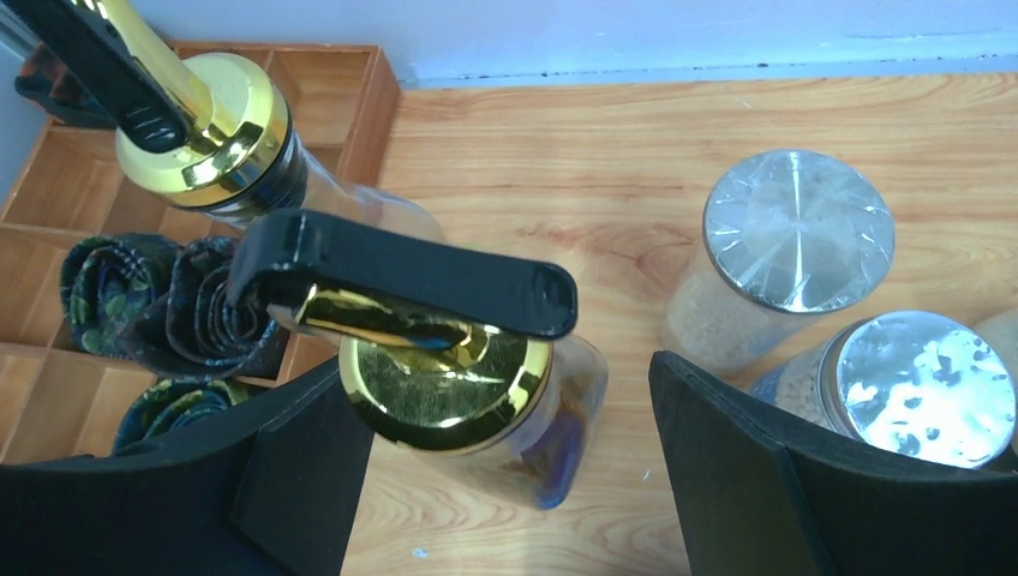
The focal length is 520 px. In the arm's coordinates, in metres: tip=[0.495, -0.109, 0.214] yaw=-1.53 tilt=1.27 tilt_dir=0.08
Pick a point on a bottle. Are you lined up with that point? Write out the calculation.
Bottle: pixel (214, 153)
Where the gripper would land if lowered vertically: (552, 441)
Offset right in the image: about -0.052 m
Offset up in the image: about 0.022 m
Image right, in the arm's axes = (cos(yaw), sin(yaw)) = (cos(-1.53), sin(-1.53)) = (0.041, -0.999)
Image up, in the arm's axes = (-sin(yaw), cos(yaw)) = (0.999, 0.041)
Move = offset right * image right + offset up * image up = -0.052 * (0.041, -0.999) + 0.022 * (0.999, 0.041) = (0.020, 0.053) m
Goal = tip + move = (0.495, -0.109) + (0.020, 0.053) = (0.515, -0.056) m
Distance to move = sqrt(0.020^2 + 0.053^2) = 0.057 m
Lined up (within 0.02 m)? 0.057 >= 0.02, so no
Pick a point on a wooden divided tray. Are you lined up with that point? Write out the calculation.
Wooden divided tray: pixel (69, 390)
Where the gripper would land if lowered vertically: (552, 441)
Offset right in the image: about -0.327 m
Offset up in the image: about 0.026 m
Image right, in the arm's axes = (cos(yaw), sin(yaw)) = (cos(-1.53), sin(-1.53)) = (0.041, -0.999)
Image up, in the arm's axes = (-sin(yaw), cos(yaw)) = (0.999, 0.041)
Move = offset right * image right + offset up * image up = -0.327 * (0.041, -0.999) + 0.026 * (0.999, 0.041) = (0.013, 0.328) m
Goal = tip + move = (0.495, -0.109) + (0.013, 0.328) = (0.508, 0.219) m
Distance to move = sqrt(0.013^2 + 0.328^2) = 0.328 m
Lined up (within 0.02 m)? 0.328 >= 0.02, so no
